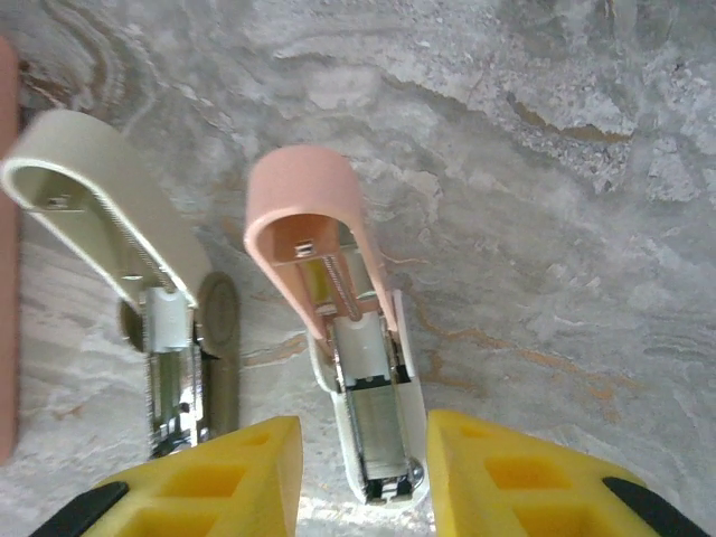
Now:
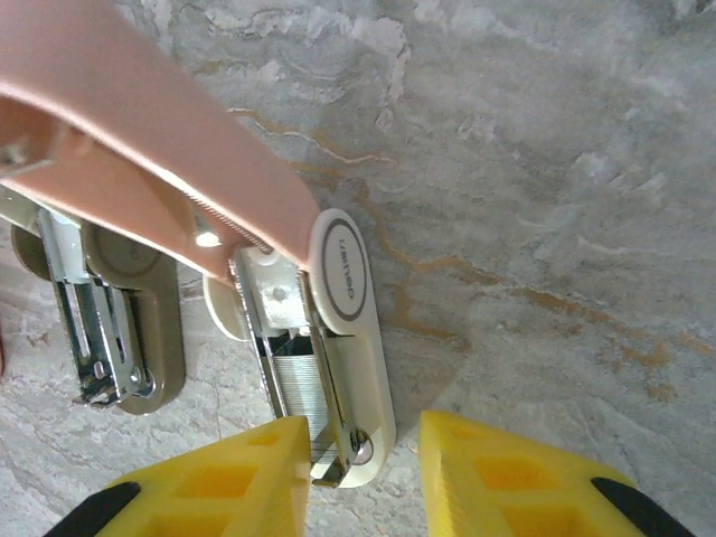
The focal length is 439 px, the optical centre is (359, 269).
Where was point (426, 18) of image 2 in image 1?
[453, 175]
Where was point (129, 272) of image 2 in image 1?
[217, 341]
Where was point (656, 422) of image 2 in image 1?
[610, 437]
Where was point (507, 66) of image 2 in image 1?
[504, 209]
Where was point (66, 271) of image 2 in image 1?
[157, 341]
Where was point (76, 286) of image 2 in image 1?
[161, 355]
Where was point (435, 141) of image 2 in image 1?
[459, 251]
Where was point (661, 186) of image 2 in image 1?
[598, 284]
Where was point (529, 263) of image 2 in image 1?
[524, 332]
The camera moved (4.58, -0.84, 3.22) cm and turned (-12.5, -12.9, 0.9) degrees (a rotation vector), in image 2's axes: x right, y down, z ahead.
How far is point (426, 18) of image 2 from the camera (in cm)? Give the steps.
In image 1: (453, 175)
Lens distortion: small
With the camera's turn undone = (453, 175) rotated by (12.5, 12.9, -0.9) degrees = (574, 52)
Parallax in x = 574 − 426 = 148 px
Pixels from centre = 574 − 359 = 215 px
Depth = (focal length × move right − pixels from centre × move ahead) ÷ parallax = (439 × 4.58 − 215 × 3.22) ÷ 148 = (2010.62 − 692.3) ÷ 148 = 1318.32 ÷ 148 = 8.9 cm
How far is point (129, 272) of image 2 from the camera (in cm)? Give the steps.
In image 1: (217, 341)
Lens distortion: small
With the camera's turn undone = (217, 341) rotated by (12.5, 12.9, -0.9) degrees = (322, 244)
Parallax in x = 322 − 129 = 193 px
Pixels from centre = 322 − 359 = -37 px
Depth = (focal length × move right − pixels from centre × move ahead) ÷ parallax = (439 × 4.58 − (-37) × 3.22) ÷ 193 = (2010.62 − (-119.14)) ÷ 193 = 2129.76 ÷ 193 = 11.0 cm
